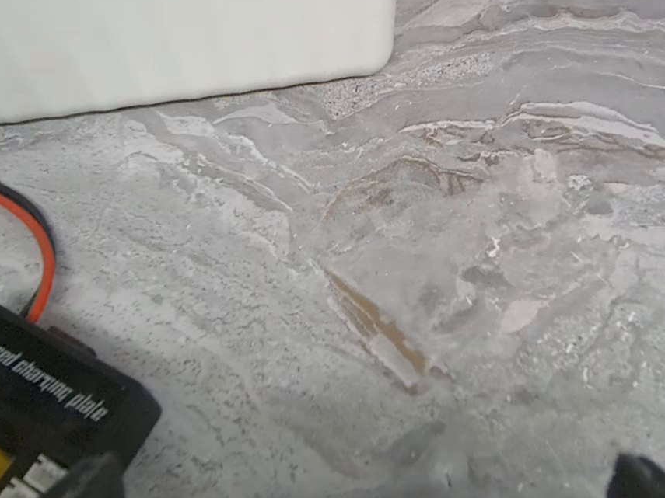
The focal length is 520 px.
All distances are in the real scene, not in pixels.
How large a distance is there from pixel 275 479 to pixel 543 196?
13.7 cm

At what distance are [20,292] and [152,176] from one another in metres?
0.062

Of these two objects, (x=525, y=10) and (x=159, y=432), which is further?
(x=525, y=10)

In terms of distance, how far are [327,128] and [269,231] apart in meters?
0.057

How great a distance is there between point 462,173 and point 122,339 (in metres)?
0.139

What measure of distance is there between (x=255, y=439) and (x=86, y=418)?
4.6cm

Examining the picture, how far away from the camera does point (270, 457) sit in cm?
15.8

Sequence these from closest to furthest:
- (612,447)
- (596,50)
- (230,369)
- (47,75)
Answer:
(612,447)
(230,369)
(47,75)
(596,50)

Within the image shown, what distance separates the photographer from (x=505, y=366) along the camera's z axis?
16.7cm

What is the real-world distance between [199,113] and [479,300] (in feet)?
0.491

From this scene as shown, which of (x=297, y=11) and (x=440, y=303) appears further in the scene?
(x=297, y=11)

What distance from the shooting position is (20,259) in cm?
20.5

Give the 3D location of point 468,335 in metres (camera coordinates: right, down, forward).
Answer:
(0.046, 0.026, 0.174)

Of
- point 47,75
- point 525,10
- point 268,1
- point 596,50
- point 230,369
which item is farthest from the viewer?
point 525,10

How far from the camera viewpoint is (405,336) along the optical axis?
0.175 meters

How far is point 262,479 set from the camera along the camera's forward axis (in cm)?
15.5

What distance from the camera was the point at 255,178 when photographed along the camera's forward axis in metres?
0.219

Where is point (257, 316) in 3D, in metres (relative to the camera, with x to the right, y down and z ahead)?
(-0.025, 0.020, 0.183)

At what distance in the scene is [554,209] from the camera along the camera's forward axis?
0.199m

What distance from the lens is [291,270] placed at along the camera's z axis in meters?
0.193

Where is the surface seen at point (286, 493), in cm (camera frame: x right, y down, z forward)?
(-1.2, 6.2, 15.3)

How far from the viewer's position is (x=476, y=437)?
0.157 metres

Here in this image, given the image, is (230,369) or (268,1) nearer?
(230,369)
